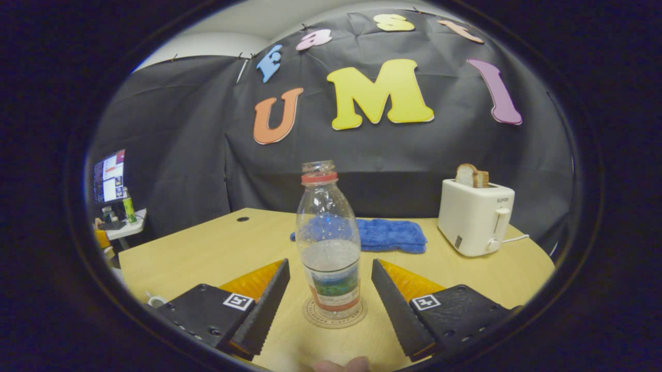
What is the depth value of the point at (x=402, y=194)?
19.9 inches
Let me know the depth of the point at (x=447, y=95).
13.7 inches
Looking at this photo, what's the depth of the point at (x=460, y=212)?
11.3 inches
